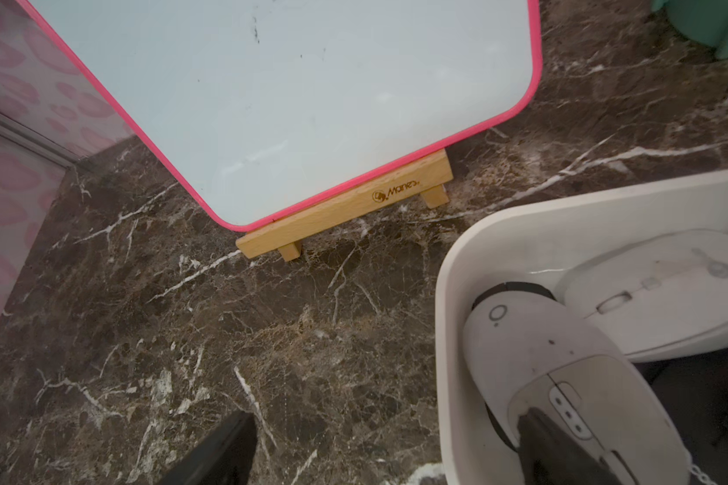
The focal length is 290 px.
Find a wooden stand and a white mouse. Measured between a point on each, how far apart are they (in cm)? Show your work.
Wooden stand: at (421, 177), depth ≈ 21.5 cm
White mouse: at (543, 360), depth ≈ 13.5 cm
Difference in the image plane ≈ 11.0 cm
Depth difference = 21.5 − 13.5 = 8.0 cm
Total distance = √(difference in the image plane² + depth difference²) = √(11.0² + 8.0²) = 13.6 cm
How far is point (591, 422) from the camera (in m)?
0.123
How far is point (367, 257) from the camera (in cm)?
27.5
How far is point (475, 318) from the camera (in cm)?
17.5
